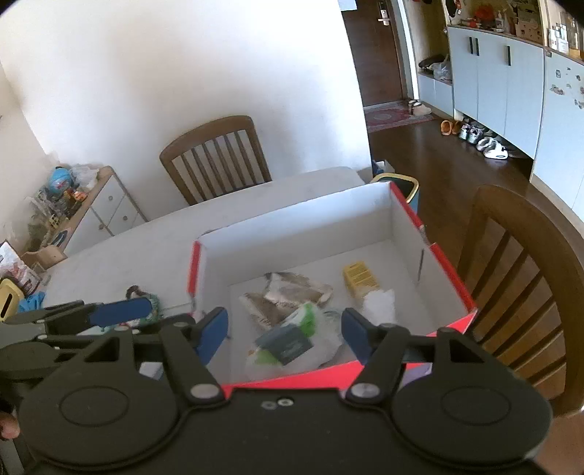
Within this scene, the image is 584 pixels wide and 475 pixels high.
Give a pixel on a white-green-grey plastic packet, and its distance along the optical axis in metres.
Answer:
(292, 336), 0.284 metres

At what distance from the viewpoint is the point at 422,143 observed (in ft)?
6.465

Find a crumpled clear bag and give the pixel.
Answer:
[380,303]

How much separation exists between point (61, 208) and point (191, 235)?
39.16 inches

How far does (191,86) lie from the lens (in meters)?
0.997

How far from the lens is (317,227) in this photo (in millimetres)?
384

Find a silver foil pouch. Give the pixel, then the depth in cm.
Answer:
(288, 292), 35.4 cm

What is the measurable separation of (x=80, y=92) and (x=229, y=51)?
760mm

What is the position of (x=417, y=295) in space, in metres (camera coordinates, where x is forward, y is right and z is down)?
(0.332, 0.175, 0.062)

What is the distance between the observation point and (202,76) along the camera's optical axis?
0.977 metres

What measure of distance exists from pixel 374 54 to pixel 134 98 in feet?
8.053

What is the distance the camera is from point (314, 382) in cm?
21.7

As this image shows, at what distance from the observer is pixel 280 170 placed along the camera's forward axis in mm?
1370

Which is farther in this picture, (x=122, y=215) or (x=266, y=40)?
(x=122, y=215)

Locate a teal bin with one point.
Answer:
(402, 186)

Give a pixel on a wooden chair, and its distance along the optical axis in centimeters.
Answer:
(219, 157), 120.6 centimeters

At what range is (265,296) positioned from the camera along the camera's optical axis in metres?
0.350

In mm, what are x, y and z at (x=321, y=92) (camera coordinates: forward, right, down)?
(1105, 159, -726)

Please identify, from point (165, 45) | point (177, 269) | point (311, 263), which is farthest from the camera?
point (165, 45)

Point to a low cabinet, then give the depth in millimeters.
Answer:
(91,208), 976 millimeters

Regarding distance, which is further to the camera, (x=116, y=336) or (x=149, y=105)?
(x=149, y=105)

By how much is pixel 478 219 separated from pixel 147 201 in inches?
58.86

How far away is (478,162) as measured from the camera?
1615 millimetres
